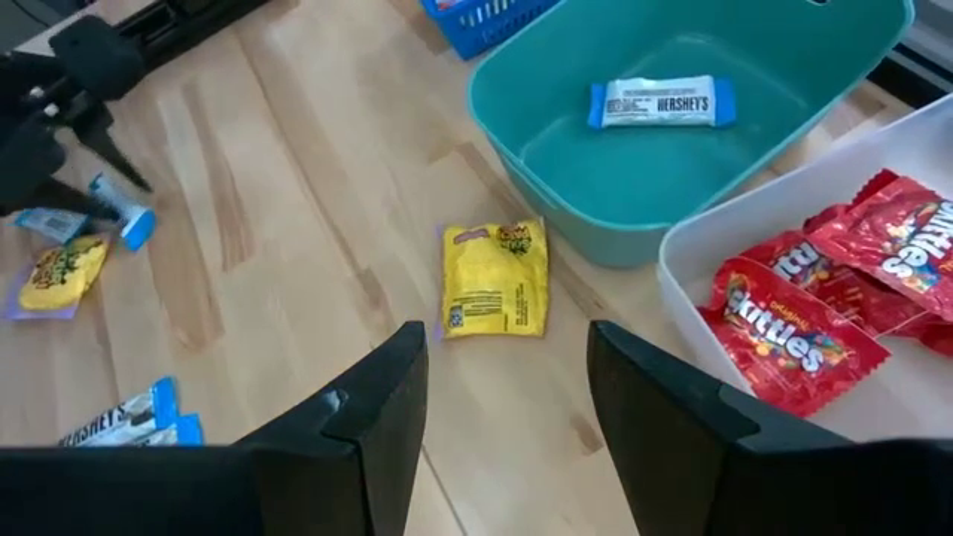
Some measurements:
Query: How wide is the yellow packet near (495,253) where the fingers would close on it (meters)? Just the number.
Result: 0.062
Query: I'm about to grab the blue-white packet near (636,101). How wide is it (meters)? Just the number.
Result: 0.028
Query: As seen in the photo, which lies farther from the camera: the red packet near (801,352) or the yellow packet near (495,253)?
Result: yellow packet
